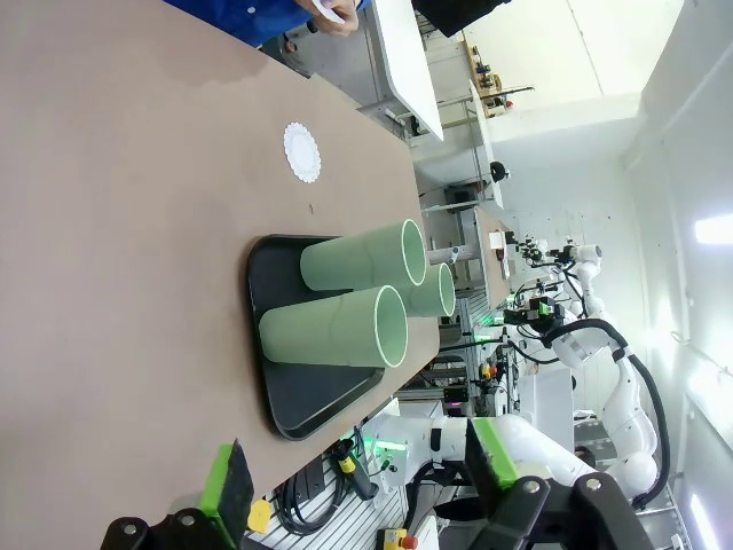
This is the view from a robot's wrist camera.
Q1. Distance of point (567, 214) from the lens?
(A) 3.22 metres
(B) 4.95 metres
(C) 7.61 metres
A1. B

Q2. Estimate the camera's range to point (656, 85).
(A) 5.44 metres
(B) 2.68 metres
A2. B

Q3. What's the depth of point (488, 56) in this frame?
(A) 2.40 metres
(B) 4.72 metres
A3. B

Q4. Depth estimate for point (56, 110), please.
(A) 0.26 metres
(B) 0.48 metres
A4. A

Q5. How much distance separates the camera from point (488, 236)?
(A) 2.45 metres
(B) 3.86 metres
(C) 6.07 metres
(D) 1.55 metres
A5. A

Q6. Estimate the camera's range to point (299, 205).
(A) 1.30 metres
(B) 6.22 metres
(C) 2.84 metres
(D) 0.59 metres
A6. D

